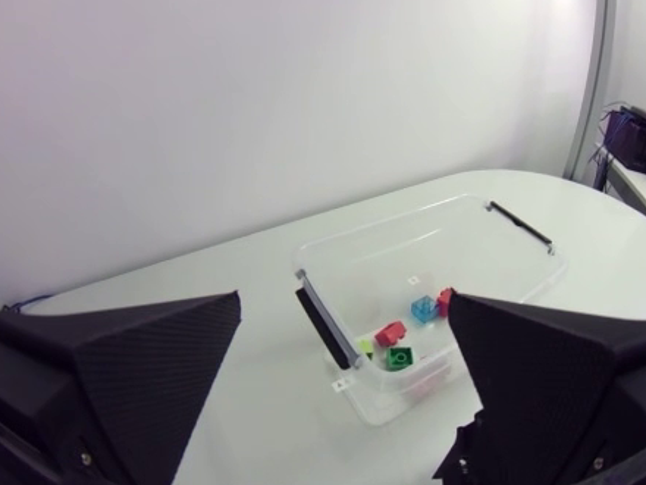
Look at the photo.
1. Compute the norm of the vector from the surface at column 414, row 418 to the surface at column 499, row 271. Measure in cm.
About 22.8 cm.
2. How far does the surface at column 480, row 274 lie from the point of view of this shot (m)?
About 0.450 m.
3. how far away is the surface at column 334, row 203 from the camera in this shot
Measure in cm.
About 75.1 cm.
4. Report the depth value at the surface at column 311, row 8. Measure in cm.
About 46.9 cm.
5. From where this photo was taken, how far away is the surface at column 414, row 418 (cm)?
About 36.2 cm.
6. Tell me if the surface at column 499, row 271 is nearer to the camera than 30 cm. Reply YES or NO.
NO.
